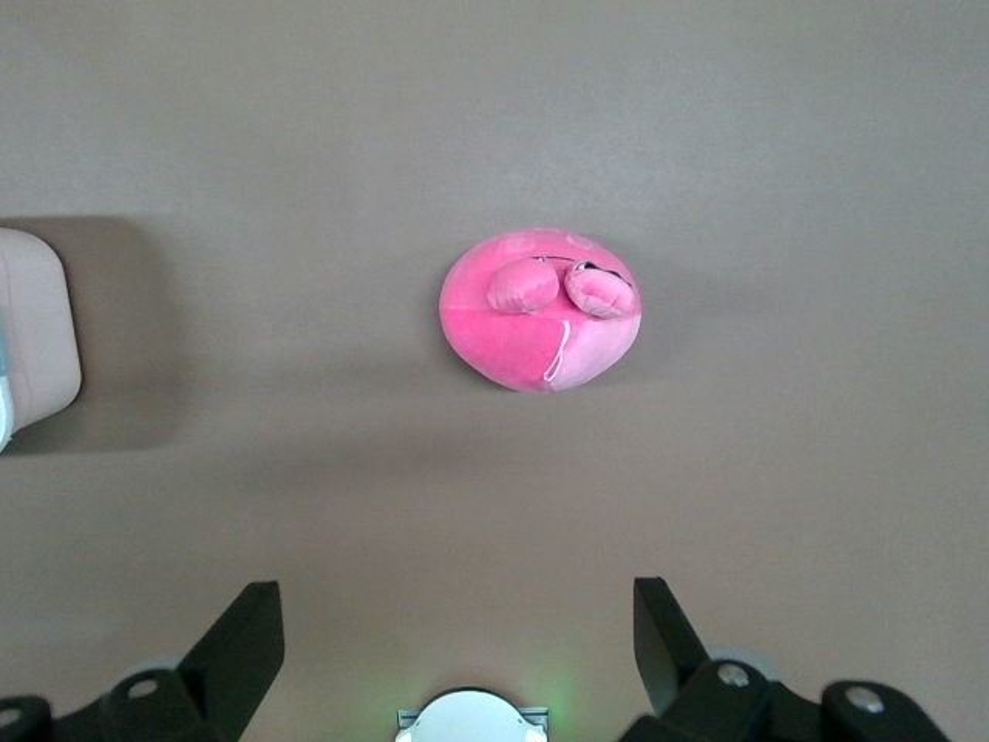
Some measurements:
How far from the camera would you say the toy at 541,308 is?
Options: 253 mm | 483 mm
483 mm
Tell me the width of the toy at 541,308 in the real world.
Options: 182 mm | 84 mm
182 mm
